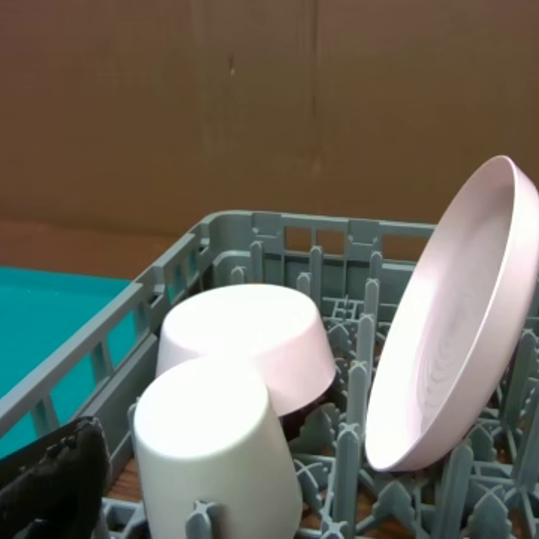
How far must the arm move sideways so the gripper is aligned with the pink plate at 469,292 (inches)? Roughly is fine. 3 inches right
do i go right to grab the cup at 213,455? no
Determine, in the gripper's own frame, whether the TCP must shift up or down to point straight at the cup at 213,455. down
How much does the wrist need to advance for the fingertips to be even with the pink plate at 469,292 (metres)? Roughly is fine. 0.21 metres
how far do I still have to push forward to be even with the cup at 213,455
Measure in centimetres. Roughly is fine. 7 centimetres
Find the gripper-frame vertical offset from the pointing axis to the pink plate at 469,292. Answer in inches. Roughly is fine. 3 inches down
